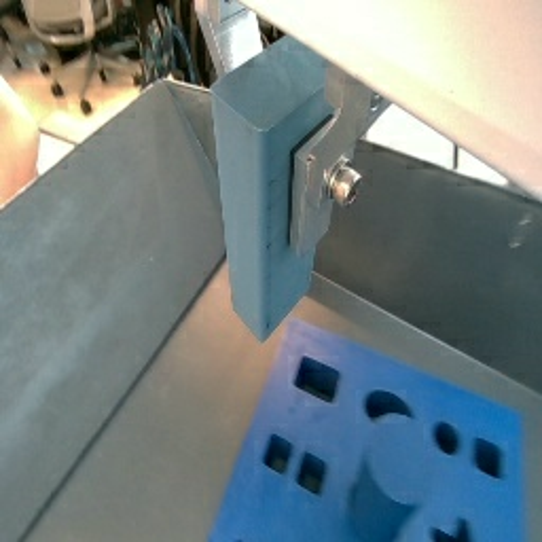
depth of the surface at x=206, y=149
0.495 m
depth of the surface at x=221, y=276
0.481 m
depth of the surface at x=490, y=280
0.344 m
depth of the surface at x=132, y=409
0.390 m
